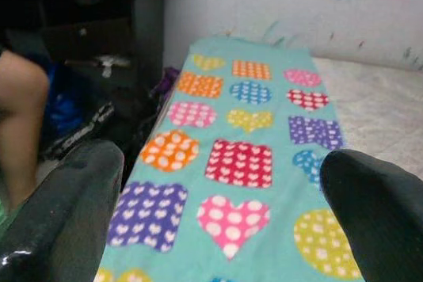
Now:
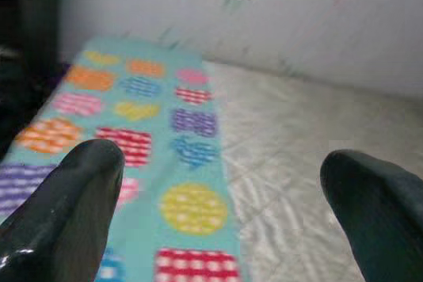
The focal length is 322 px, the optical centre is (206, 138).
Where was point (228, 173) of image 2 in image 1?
hidden
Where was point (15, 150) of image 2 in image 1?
[140, 167]
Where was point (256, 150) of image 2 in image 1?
hidden
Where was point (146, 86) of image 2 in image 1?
[257, 91]
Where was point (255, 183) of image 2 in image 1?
hidden
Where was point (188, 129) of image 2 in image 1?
[310, 141]
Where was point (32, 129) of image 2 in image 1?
[152, 144]
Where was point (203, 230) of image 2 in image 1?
[350, 273]
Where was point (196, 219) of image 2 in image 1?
[339, 257]
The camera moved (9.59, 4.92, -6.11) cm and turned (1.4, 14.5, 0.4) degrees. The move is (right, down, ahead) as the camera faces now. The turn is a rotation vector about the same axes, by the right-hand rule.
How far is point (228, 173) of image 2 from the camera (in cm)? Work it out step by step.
In image 1: hidden, so can't triangulate
Depth ≈ 74.5 cm
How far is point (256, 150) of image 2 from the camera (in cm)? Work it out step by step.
In image 1: hidden, so can't triangulate
Depth ≈ 86.3 cm
